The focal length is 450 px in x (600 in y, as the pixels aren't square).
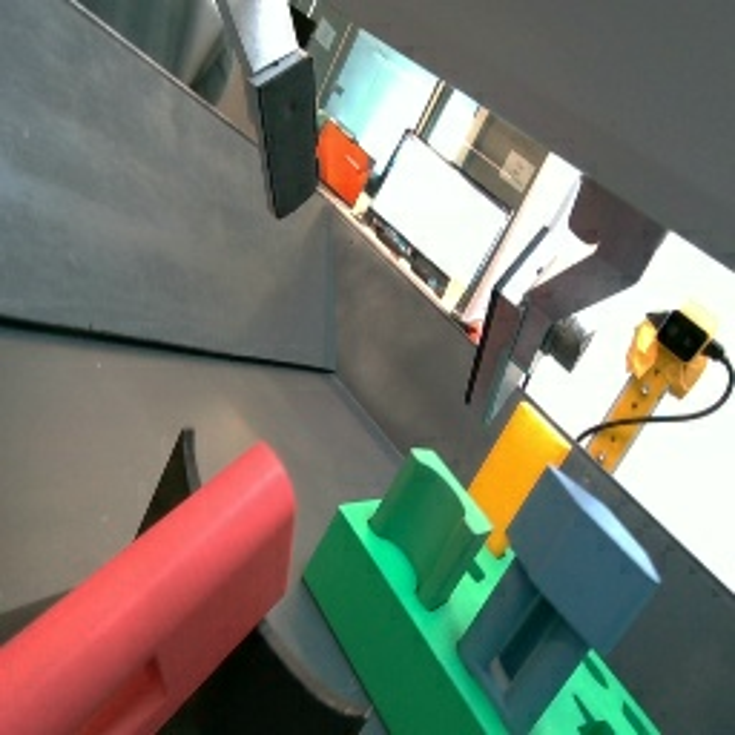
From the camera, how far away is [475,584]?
0.34 meters

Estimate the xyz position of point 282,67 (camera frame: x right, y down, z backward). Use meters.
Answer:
(-0.023, -0.070, -0.137)

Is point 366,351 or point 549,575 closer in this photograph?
point 549,575

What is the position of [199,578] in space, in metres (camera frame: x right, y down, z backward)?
(-0.045, 0.045, -0.126)

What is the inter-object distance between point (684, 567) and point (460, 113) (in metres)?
4.68

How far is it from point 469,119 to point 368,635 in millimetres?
4857

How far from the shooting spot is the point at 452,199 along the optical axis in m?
2.23

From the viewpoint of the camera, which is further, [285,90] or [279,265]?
[279,265]

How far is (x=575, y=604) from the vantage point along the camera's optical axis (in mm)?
227

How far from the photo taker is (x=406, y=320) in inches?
24.65

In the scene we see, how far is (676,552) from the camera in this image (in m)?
0.48

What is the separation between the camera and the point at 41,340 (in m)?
0.31

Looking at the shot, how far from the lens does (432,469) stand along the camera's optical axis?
29.7 cm

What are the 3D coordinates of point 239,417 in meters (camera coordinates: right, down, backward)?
(-0.108, 0.034, -0.406)

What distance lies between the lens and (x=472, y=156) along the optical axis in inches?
177.86

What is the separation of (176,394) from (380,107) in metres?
5.01

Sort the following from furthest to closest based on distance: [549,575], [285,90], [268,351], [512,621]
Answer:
[268,351] > [512,621] > [549,575] > [285,90]

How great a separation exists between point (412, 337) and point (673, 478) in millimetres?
2034

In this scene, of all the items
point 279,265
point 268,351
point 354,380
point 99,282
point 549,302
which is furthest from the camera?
point 354,380

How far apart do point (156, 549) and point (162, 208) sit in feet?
1.15

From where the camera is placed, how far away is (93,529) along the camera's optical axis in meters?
0.23

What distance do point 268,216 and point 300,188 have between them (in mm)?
414

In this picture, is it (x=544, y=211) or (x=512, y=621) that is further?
(x=544, y=211)
